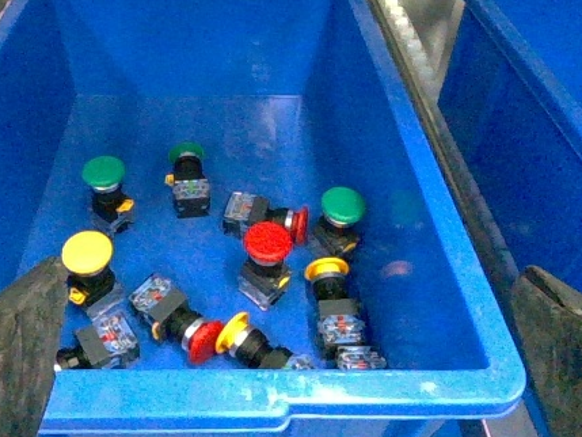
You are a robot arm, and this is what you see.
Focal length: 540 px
[request] If the yellow button at x=88, y=251 drifted to the right in the image, would it gain clearance from the red button at x=266, y=239?
[reply] no
[request] When the yellow button at x=88, y=251 and the red button at x=266, y=239 are slid together sideways, which edge of the yellow button at x=88, y=251 makes contact, right or left?
[reply] right
